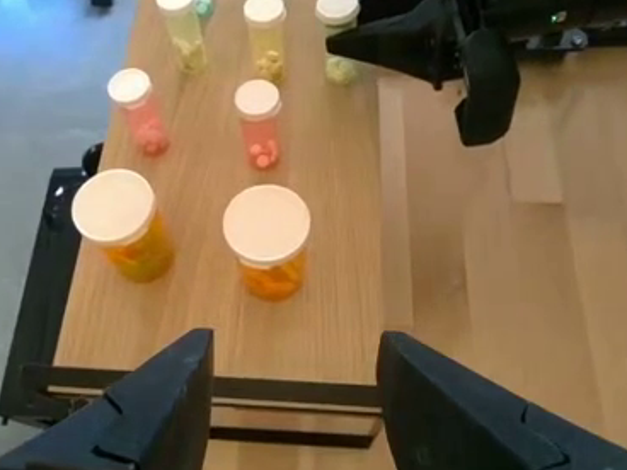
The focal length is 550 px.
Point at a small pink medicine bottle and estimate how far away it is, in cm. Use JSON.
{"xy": [132, 84], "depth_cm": 35.9}
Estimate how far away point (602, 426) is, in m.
0.423
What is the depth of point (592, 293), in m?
0.471
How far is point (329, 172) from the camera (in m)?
0.385
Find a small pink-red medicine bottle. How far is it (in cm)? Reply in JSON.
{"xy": [256, 94], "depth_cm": 34.3}
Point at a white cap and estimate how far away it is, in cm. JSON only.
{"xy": [268, 218], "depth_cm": 29.9}
